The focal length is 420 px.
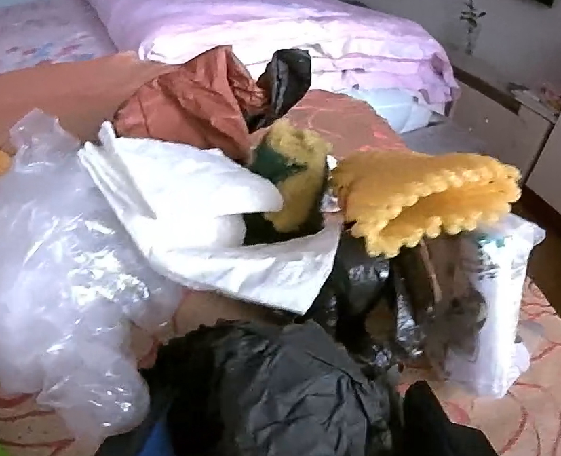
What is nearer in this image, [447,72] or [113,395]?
[113,395]

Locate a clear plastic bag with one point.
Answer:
(49, 277)

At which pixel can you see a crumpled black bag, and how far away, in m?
[288, 432], 0.085 m

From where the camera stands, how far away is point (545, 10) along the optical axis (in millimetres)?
1455

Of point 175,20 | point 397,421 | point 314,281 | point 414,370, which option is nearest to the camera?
point 397,421

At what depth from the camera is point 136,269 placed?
0.115m

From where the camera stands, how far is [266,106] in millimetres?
217

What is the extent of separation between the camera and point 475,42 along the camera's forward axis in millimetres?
1812

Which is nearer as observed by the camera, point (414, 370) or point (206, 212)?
point (206, 212)

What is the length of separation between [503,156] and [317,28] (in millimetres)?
1097

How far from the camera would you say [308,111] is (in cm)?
34.3

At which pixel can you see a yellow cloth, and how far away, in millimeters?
[430,197], 115 millimeters

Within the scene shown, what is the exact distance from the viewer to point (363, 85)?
925mm

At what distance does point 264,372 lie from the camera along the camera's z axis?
9.2cm

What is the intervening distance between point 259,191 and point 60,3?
196.9 centimetres

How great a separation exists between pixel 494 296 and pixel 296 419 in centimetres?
7.4

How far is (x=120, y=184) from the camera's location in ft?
0.378

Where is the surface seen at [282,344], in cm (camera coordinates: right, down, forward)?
(0.0, 2.8, 9.7)

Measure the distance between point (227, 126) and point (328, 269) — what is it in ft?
0.350

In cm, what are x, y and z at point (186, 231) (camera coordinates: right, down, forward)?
(-2.7, 0.1, 11.9)
